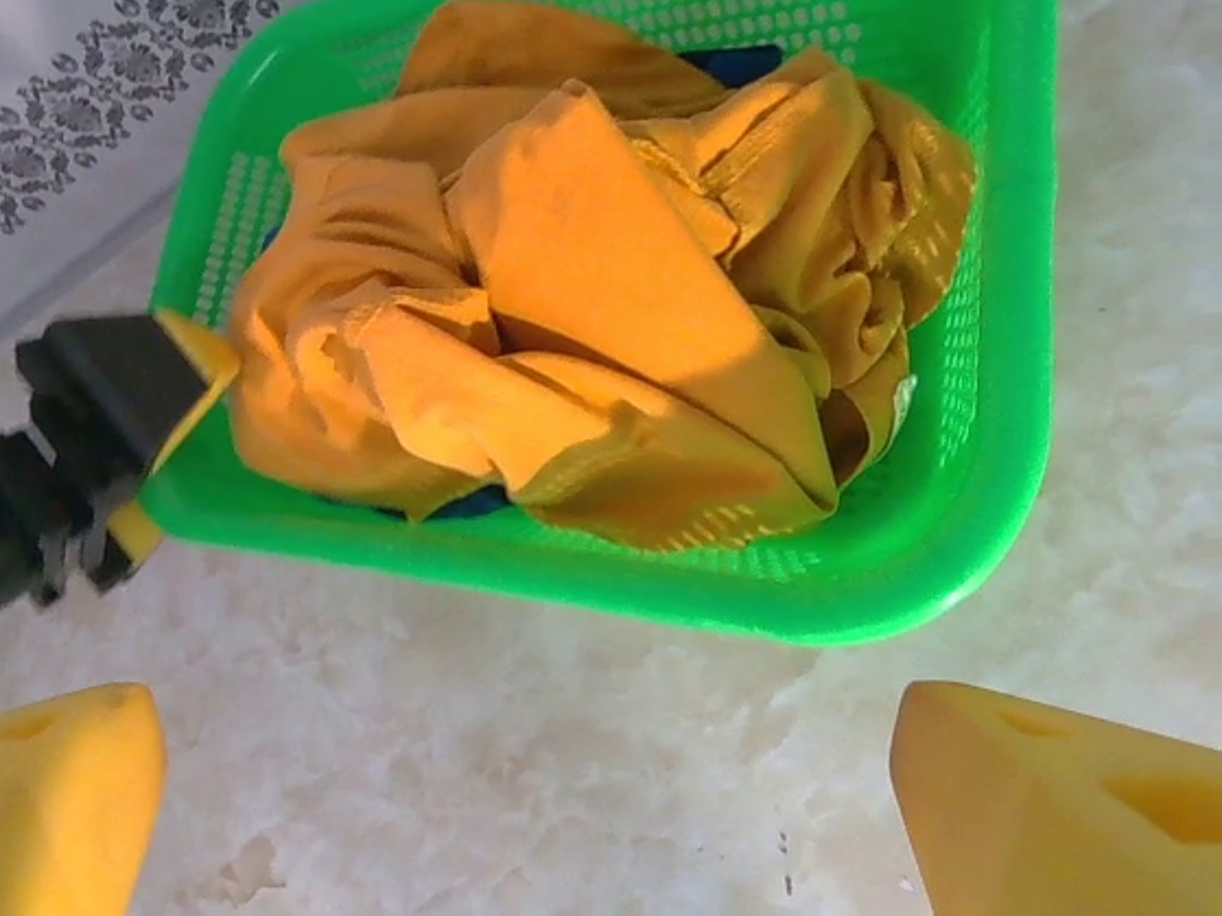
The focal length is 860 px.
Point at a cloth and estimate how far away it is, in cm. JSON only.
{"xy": [602, 283], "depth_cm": 25.6}
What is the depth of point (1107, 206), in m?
0.31
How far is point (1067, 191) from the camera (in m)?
0.32
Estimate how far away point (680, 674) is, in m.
0.35
